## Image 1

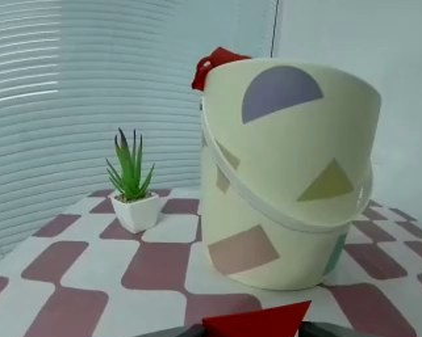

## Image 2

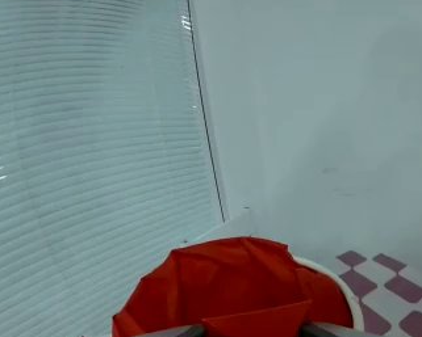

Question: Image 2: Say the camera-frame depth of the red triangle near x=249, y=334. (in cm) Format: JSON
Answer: {"result_cm": 6.9}

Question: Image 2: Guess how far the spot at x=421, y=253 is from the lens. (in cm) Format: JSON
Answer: {"result_cm": 41.5}

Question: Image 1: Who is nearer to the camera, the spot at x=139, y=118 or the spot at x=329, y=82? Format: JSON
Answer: {"result": "spot at x=329, y=82"}

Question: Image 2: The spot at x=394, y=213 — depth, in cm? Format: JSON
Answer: {"result_cm": 50.3}

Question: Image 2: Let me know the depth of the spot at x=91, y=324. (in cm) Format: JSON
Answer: {"result_cm": 40.4}

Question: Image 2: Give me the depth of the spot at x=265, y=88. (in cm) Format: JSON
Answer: {"result_cm": 84.5}

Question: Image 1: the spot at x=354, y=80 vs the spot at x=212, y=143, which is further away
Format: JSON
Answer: {"result": "spot at x=212, y=143"}

